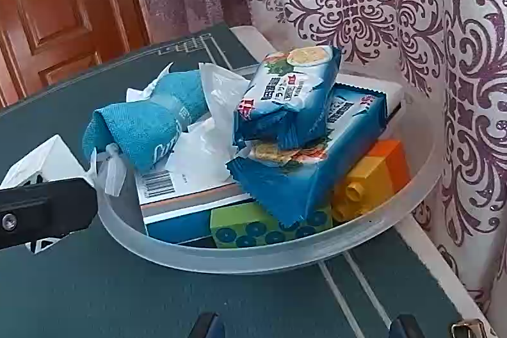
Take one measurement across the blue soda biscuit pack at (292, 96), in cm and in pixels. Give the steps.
Real span ≈ 4.4 cm
Endpoints: (243, 95), (330, 98)
Span in the image = √((330 - 243)² + (98 - 95)²) = 87 px
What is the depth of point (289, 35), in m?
0.359
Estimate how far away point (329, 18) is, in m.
0.329
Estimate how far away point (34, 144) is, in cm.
36.9
